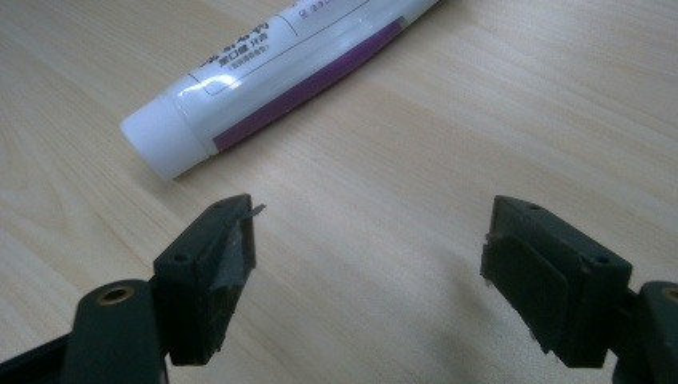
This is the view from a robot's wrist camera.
(1) What is the depth value of the white cap at 155,130? A rough figure will do.
Solution: 12 centimetres, roughly.
(2) What is the depth value of the soft toothpaste tube at 320,37? A rough figure will do.
Solution: 14 centimetres, roughly.
(3) i wonder if the white cap at 155,130 is wider than 4 centimetres
Return a boolean.
Solution: false
